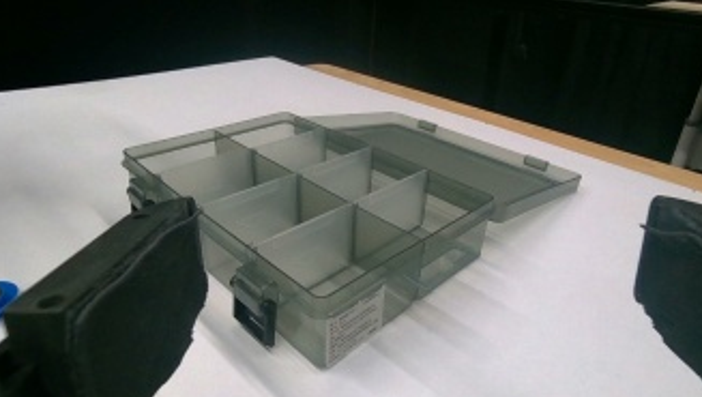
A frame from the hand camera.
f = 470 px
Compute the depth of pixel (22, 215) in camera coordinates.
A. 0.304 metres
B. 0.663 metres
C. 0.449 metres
A
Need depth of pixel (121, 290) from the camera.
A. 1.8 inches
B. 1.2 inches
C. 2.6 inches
C
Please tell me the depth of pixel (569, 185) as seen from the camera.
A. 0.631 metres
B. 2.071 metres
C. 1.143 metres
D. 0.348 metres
D
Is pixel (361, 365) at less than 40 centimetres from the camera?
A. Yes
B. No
A
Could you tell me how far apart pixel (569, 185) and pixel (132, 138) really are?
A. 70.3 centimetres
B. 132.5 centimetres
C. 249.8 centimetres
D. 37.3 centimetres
D
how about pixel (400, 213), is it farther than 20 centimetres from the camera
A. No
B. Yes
B
